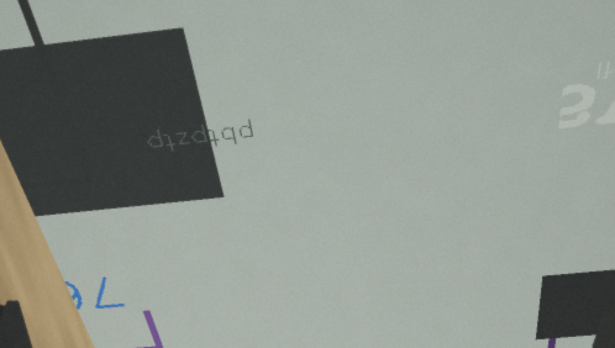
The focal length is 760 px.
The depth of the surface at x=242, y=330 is 201 millimetres.
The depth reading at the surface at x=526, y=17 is 145 millimetres.
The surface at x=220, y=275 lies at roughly 188 millimetres from the camera.
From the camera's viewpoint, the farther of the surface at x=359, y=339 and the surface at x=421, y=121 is the surface at x=359, y=339.
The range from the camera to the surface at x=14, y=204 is 171 millimetres.
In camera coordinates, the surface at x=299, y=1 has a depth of 141 millimetres.
